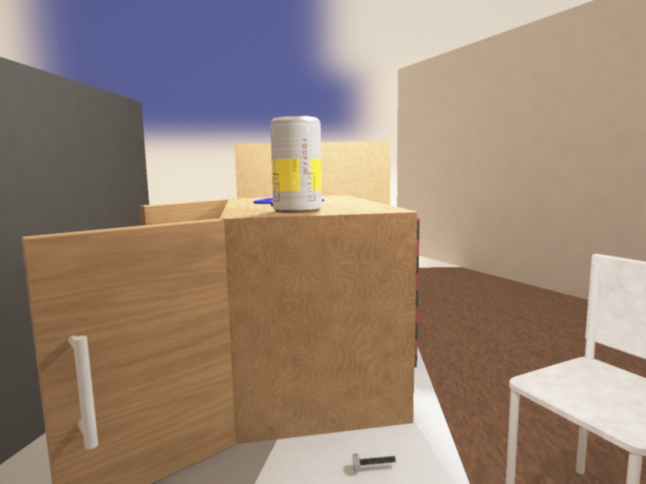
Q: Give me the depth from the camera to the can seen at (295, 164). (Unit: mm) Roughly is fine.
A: 569 millimetres
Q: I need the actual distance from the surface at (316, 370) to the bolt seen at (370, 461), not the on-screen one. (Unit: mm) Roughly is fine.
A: 122 millimetres
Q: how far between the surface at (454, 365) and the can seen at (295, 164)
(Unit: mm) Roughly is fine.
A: 2410 millimetres
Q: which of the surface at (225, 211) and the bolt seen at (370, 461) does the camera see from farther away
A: The surface at (225, 211)
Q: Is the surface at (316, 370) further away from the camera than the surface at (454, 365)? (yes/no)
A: No
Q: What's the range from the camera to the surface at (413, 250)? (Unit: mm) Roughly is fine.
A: 571 millimetres
